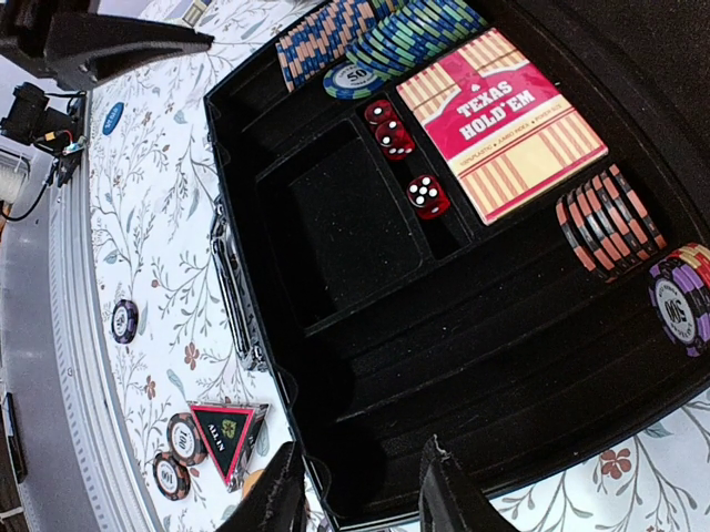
What is the depth separation between the spot at pixel (671, 411) and the spot at pixel (180, 36), the farther of the two? Give it in cm. Return JSON.
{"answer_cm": 4.3}
What is the depth separation between the spot at pixel (572, 36) and the spot at pixel (191, 238), the farther of the two? Give it in cm. Return JSON.
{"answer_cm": 13.9}
What is the depth separation between the spot at pixel (646, 192) and the spot at pixel (386, 57), the farther of the two? Give it in cm. Return JSON.
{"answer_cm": 5.9}
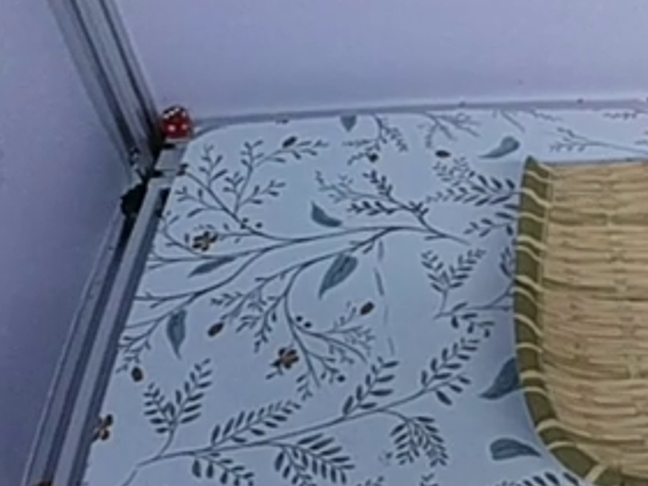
What is the depth separation between the spot at pixel (54, 28) and the spot at pixel (160, 91), the farther of the two? Give it in cm. Return JSON.
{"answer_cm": 7.6}
What is the depth separation between the spot at pixel (223, 470) and the spot at pixel (68, 420), the farther of the two? Give it in cm. Return JSON.
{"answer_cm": 6.1}
